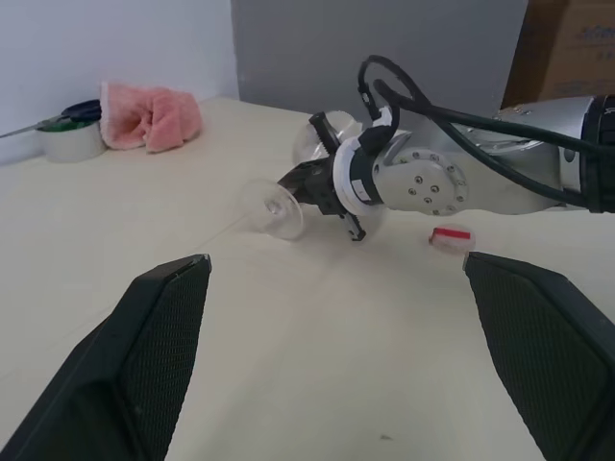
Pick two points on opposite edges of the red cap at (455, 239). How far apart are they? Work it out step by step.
Physical size ≈ 4.1 cm
Edges: (430, 236), (475, 242)
Apparent size = √((475 − 430)² + (242 − 236)²) = 45 px
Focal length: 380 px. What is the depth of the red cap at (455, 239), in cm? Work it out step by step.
Depth = focal length × physical size / apparent size = 380 × 4.1 / 45 = 34.6 cm
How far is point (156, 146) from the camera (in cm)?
55.1
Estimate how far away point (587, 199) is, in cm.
19.3
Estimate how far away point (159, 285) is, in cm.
7.5
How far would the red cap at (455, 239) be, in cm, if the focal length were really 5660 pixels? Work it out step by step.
Depth = focal length × physical size / apparent size = 5660 × 4.1 / 45 = 515.7 cm
